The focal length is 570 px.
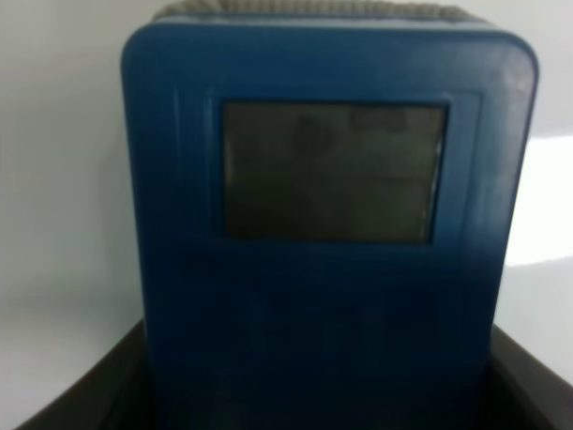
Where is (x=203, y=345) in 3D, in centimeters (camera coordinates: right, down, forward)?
(-1.3, 2.0, 8.9)

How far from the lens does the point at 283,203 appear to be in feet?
0.266

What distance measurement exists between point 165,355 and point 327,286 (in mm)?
28

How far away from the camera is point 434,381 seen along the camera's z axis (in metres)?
0.092

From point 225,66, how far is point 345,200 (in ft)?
0.081

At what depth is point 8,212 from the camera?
0.129m

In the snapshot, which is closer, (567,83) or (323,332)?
(323,332)

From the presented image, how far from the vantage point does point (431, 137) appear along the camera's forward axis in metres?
0.078

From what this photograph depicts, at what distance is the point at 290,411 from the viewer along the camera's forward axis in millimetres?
94

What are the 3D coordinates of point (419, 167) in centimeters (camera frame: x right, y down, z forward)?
(1.9, -0.7, 7.9)

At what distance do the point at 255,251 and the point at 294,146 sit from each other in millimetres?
17

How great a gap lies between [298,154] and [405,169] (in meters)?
0.015

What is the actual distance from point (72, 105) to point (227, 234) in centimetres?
6.0

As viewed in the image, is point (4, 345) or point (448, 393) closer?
point (448, 393)

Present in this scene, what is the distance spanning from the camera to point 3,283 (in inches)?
5.26

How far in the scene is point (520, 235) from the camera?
13.4cm

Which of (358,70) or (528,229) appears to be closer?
(358,70)

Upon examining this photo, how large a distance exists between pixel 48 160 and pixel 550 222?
0.113 m

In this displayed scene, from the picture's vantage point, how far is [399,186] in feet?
0.264

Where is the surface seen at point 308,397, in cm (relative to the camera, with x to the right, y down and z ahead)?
(0.3, 3.0, 9.3)

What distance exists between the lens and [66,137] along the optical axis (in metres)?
0.125
